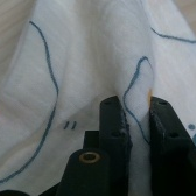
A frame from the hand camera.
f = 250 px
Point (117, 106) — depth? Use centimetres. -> I'd say 8.9 centimetres.
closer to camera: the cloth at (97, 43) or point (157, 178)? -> Point (157, 178) is the nearer one.
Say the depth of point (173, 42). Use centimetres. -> Maybe 11.6 centimetres.
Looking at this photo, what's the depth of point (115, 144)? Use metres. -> Looks like 0.074 metres.
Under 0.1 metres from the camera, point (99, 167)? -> Yep.
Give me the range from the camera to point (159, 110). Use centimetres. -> Around 8.5 centimetres.
